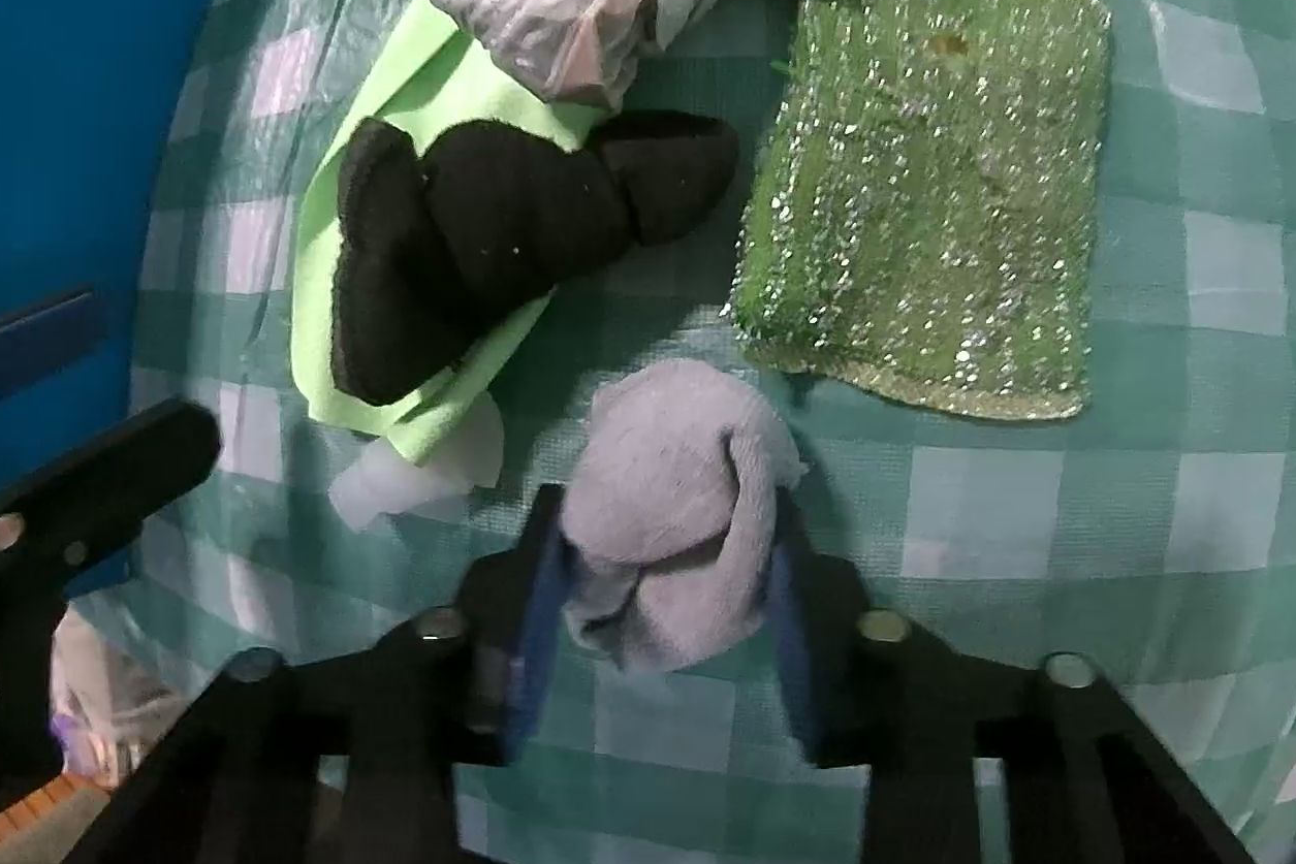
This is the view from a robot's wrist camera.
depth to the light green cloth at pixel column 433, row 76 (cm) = 15.3
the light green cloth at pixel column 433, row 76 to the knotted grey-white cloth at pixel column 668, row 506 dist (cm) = 12.8
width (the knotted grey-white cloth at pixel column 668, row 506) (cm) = 3.6
